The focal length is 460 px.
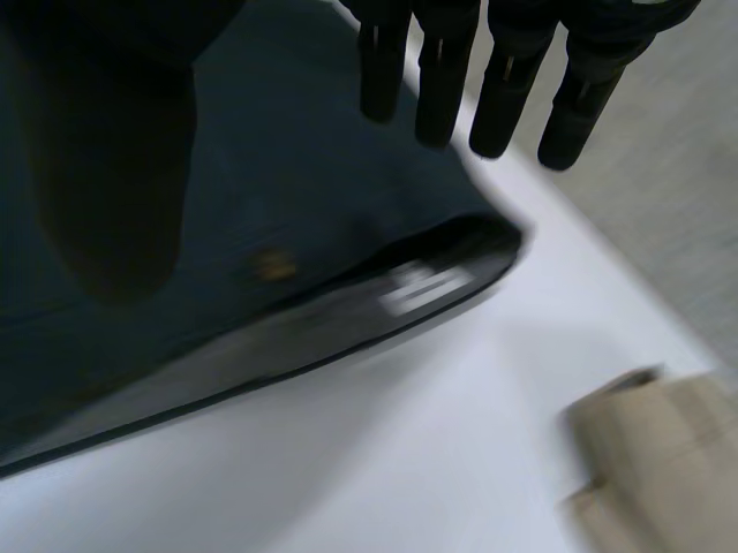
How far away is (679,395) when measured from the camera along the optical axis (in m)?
0.265

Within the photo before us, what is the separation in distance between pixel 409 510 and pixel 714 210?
0.523m

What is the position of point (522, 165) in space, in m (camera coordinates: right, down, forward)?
(0.214, -0.146, 0.615)

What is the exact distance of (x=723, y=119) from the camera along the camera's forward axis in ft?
1.629

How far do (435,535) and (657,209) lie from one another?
51.6 cm

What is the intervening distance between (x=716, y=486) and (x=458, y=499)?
0.144m

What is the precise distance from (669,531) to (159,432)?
0.860ft

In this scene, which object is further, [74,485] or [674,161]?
[674,161]

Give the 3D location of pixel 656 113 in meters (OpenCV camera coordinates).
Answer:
(0.346, -0.189, 0.534)

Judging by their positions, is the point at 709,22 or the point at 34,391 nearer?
the point at 34,391

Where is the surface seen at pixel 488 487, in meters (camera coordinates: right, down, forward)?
(0.069, 0.121, 0.253)

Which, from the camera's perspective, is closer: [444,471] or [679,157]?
[444,471]

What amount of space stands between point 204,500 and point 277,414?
49 millimetres

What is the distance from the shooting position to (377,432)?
23.8cm

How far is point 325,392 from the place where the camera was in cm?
23.6

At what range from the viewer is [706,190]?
1.713 ft

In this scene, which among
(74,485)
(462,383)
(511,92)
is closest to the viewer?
(511,92)

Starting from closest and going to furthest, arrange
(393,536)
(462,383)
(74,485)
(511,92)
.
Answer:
(511,92)
(74,485)
(393,536)
(462,383)

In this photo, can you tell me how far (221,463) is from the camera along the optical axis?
0.623ft

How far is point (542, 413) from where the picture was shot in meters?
0.315

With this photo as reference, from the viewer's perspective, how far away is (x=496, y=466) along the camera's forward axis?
266mm

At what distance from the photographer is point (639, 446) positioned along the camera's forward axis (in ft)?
0.840

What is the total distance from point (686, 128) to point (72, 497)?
0.646 meters
